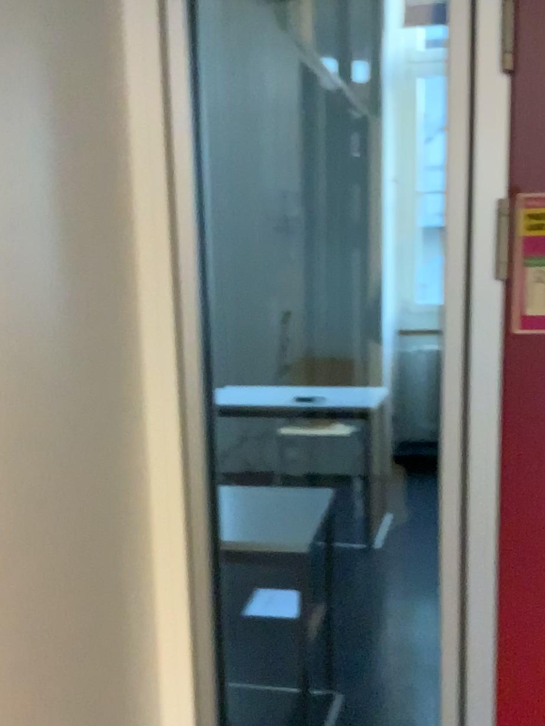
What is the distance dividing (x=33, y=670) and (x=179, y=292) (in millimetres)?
684

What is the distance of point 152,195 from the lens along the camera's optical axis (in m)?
1.58

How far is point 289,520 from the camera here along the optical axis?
9.90 ft

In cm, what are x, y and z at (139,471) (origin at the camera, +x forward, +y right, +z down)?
(162, -23, 19)

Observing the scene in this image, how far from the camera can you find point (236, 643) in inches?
141

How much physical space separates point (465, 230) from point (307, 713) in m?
2.10

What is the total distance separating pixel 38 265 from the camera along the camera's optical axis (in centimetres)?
124

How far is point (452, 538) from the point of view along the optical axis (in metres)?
1.55

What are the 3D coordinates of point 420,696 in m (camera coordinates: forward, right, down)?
(3.20, 0.51, 1.15)

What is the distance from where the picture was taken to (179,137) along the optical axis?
1.59m

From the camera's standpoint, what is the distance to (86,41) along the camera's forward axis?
1409 mm

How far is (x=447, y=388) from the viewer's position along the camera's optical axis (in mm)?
1551

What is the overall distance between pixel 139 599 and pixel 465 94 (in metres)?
0.99

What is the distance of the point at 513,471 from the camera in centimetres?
152

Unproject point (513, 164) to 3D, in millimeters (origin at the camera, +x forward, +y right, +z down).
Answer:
(1455, 362, -297)

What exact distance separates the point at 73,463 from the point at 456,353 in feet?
2.07
